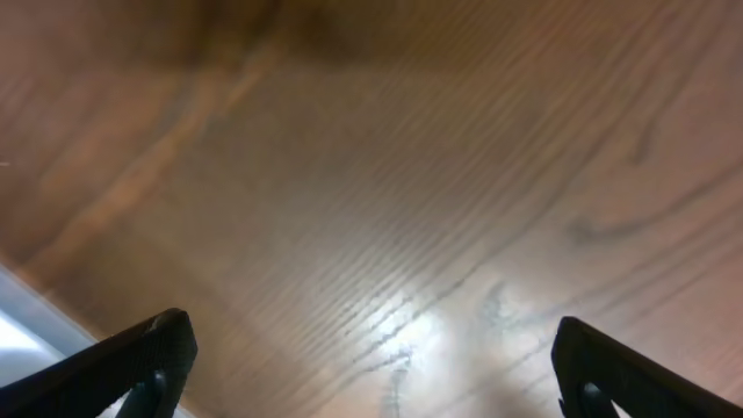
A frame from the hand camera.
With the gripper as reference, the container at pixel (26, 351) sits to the left.
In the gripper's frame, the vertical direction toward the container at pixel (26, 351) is down.
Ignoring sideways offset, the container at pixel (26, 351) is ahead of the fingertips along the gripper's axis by 10 cm.
